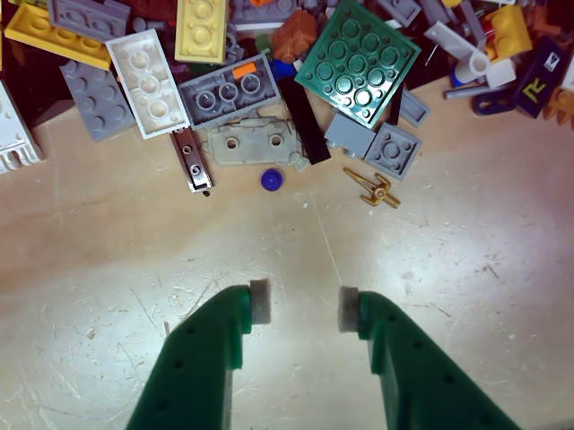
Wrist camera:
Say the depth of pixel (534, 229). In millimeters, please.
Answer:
Roughly 121 millimeters.
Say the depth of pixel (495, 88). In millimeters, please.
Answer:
Roughly 114 millimeters.
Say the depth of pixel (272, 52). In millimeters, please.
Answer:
Roughly 101 millimeters.
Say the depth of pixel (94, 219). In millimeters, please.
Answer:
Roughly 111 millimeters.
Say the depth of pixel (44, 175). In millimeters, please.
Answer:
Roughly 108 millimeters.
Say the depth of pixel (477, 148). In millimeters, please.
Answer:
Roughly 118 millimeters.
